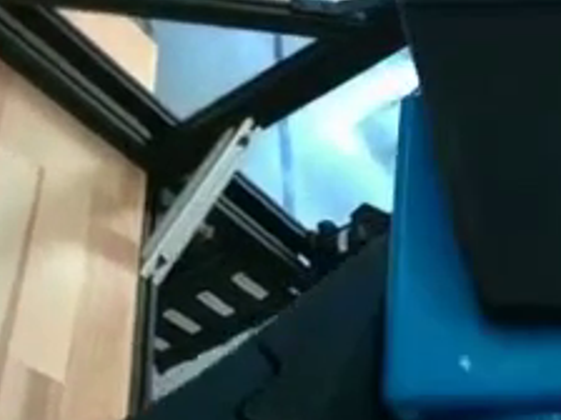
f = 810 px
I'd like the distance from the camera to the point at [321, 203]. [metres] I'd say 3.27 m.
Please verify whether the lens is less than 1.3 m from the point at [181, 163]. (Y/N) Y.
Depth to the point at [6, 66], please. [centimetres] Roughly 65 cm.
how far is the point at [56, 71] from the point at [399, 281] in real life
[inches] Best guess: 25 in.
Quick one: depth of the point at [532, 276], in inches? 3 in or so.
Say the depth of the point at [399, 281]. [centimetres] 8 cm or so.
